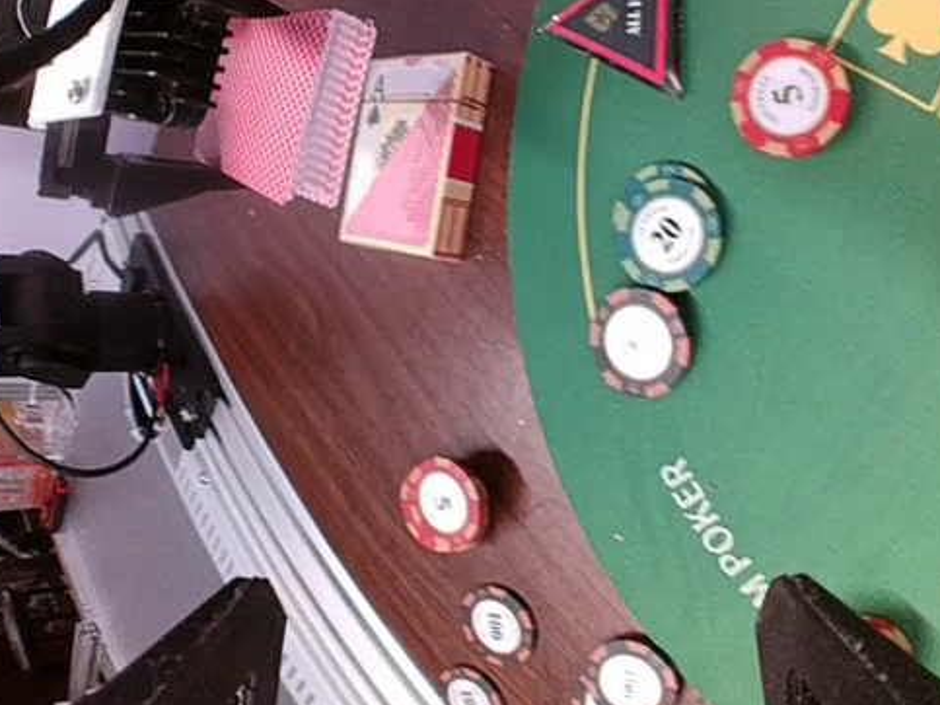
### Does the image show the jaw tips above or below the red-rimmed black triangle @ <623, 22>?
In the image, the jaw tips are below the red-rimmed black triangle @ <623, 22>.

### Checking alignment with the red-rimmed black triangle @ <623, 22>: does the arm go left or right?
Right, I think.

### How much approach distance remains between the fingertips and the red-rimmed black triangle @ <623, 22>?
Around 19.3 cm forward.

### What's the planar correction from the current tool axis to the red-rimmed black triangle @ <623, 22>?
It's 4.1 cm right and 7.9 cm up.

